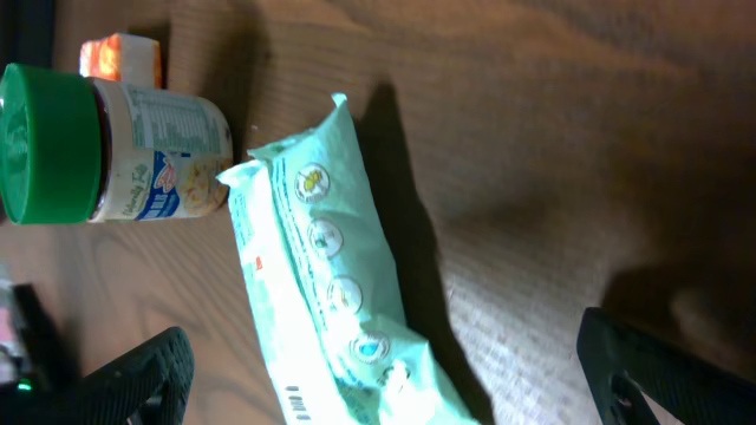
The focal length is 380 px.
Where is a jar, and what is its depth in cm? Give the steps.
Position in the image: (116, 151)
Opposite edges: (116, 83), (116, 218)
Apparent size = 218 - 83 = 135 px
Physical size ≈ 6.0 cm
Distance = focal length · physical size / apparent size = 380 · 6.0 / 135 = 16.9 cm
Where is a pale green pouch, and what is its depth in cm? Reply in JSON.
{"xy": [356, 372], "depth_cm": 12.0}
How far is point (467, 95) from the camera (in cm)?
12.0
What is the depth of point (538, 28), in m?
0.11
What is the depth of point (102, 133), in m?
0.15
